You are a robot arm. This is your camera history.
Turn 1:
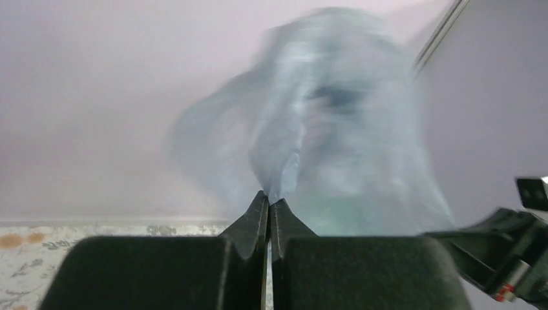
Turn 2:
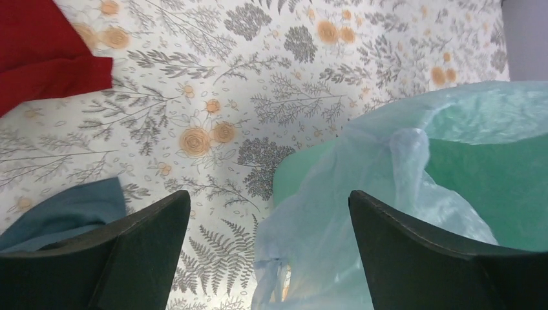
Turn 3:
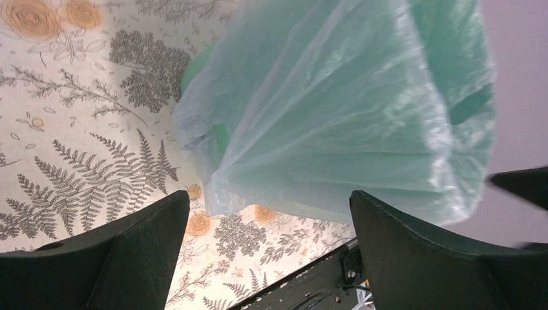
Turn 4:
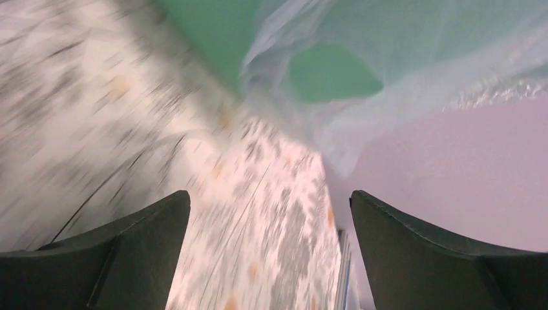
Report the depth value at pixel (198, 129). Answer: Measured from the camera, pixel (198, 129) is 18.1 cm away.
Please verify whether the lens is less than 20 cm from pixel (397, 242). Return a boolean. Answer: True
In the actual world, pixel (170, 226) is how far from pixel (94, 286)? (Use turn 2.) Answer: A string stretched from pixel (170, 226) to pixel (94, 286) would measure 5.1 cm.
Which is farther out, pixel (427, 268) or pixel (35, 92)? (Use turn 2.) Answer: Of the two, pixel (427, 268) and pixel (35, 92), the farther is pixel (35, 92).
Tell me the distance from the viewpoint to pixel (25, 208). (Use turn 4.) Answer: The distance from the camera to pixel (25, 208) comes out to 9.2 cm.
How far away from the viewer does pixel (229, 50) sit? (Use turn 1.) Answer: The camera is separated from pixel (229, 50) by 60.4 cm.
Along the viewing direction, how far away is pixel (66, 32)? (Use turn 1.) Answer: The depth of pixel (66, 32) is 46.1 cm.
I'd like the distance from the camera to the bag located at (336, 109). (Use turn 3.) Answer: The bag located at (336, 109) sits 16.1 cm from the camera.
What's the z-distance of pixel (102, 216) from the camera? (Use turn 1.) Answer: From where the picture was taken, pixel (102, 216) is about 69.7 cm away.
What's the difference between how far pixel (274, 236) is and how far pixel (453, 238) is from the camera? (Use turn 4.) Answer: The depth of pixel (274, 236) minus the depth of pixel (453, 238) comes out to 19.3 cm.
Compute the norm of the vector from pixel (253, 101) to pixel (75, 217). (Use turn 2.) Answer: The direct distance between pixel (253, 101) and pixel (75, 217) works out to 25.6 cm.
